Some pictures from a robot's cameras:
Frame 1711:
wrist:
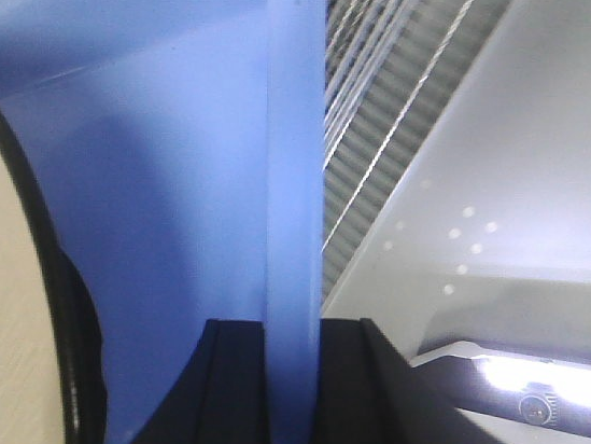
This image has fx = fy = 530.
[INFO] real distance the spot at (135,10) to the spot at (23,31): 4.6 centimetres.
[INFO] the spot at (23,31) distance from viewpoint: 21.1 centimetres.
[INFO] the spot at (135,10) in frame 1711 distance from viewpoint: 20.6 centimetres.
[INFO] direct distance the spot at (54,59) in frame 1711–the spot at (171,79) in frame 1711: 5.5 centimetres.
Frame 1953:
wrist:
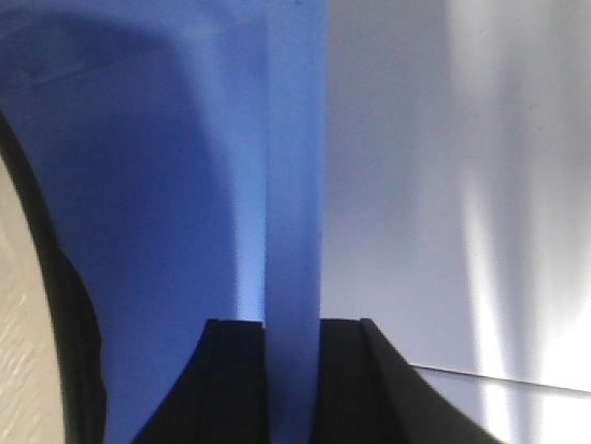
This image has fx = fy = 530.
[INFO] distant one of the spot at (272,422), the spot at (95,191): The spot at (95,191).
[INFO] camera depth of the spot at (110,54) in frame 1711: 22.6 centimetres.
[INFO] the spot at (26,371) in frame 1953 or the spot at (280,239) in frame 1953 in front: The spot at (280,239) in frame 1953.
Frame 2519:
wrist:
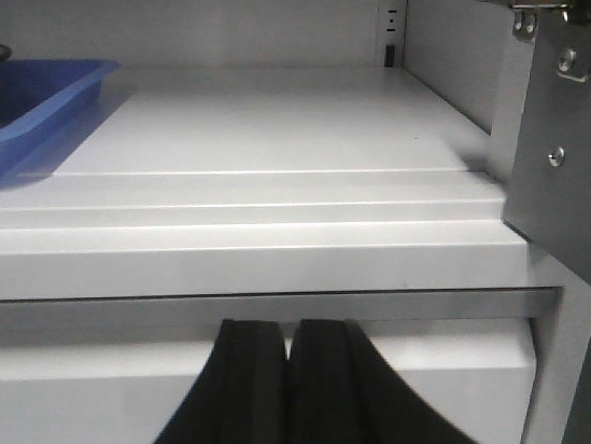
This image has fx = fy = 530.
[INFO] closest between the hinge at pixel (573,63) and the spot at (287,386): The spot at (287,386).
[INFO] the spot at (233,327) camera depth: 10.7 centimetres.
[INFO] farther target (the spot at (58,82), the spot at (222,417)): The spot at (58,82).
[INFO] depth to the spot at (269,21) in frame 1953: 8.4 centimetres.
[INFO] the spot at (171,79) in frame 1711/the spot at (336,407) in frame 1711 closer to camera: The spot at (336,407) in frame 1711.
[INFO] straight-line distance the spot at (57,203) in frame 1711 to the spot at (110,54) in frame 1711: 6.8 centimetres.
